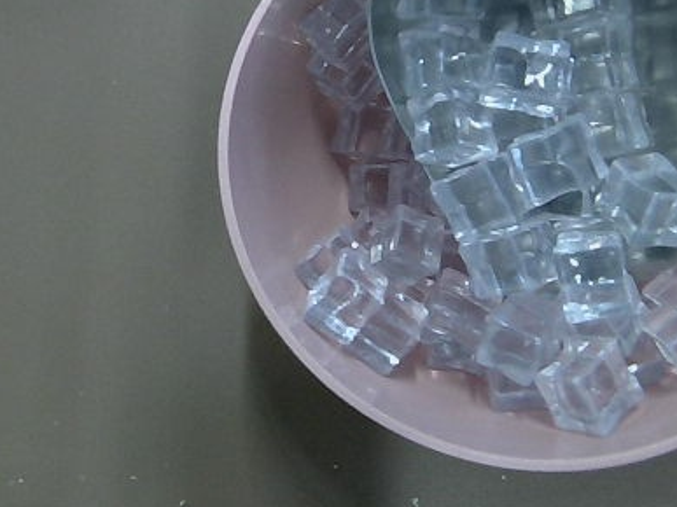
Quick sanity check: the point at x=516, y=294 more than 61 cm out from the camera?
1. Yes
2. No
2
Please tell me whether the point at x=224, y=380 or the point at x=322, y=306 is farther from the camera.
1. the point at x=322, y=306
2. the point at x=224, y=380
2
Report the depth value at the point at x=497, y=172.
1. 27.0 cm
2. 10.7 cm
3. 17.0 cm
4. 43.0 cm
1
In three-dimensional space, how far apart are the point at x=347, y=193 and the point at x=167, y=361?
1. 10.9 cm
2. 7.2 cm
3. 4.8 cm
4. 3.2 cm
1
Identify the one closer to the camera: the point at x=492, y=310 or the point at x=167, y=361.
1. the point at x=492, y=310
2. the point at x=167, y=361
1
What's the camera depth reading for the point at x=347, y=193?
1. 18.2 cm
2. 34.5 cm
2
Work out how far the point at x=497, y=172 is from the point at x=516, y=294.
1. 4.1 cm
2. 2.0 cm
1
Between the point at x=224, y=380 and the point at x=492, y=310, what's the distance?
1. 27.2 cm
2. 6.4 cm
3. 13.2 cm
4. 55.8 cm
3
